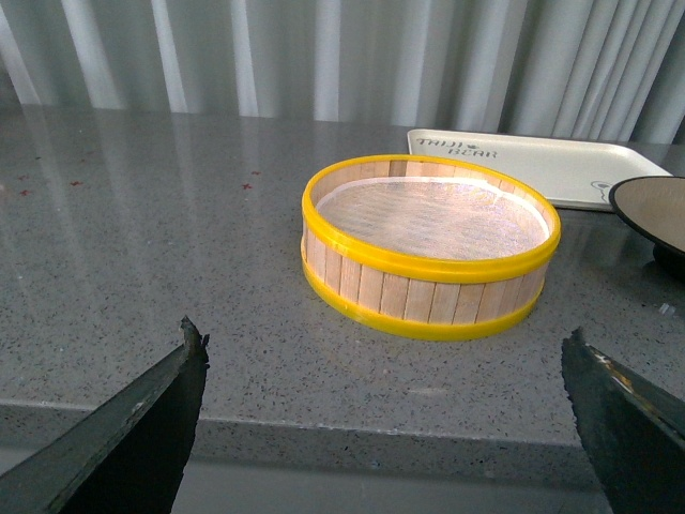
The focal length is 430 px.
Judging by depth only, is pixel 298,170 nearer to the viewer than pixel 124,203? Answer: No
From where this photo was taken, how far away is pixel 64,410? Answer: 25.2 centimetres
Camera-wise, pixel 225,488 or pixel 376,337, which is closer? Answer: Pixel 225,488
I'm wondering how far pixel 345,343 is from pixel 298,170. Answer: 34.7 centimetres
Work out how far pixel 669,382 is from the camera's viewpoint. Answer: 28.9 centimetres
